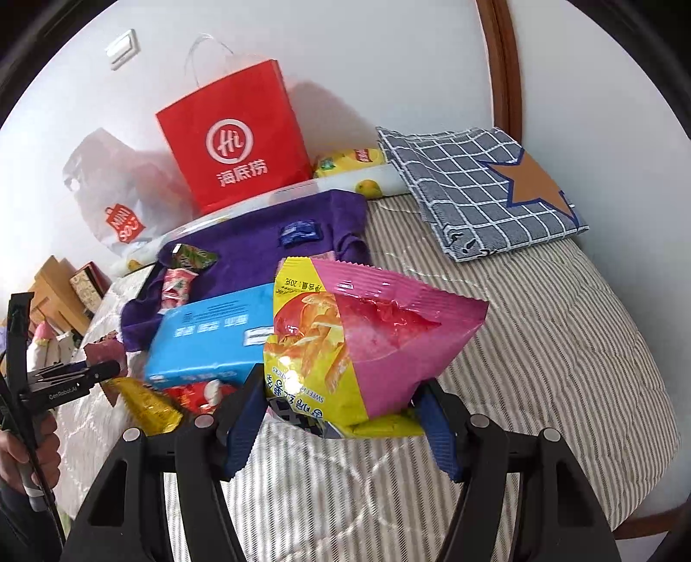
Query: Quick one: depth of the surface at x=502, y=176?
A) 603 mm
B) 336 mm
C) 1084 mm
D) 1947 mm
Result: B)
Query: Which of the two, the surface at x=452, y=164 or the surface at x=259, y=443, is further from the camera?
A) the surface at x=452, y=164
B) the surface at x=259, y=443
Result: A)
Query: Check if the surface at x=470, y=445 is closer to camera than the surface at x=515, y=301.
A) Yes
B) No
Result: A)
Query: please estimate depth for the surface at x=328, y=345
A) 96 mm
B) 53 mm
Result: A)
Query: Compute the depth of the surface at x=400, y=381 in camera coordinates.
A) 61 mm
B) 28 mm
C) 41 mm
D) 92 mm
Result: D)
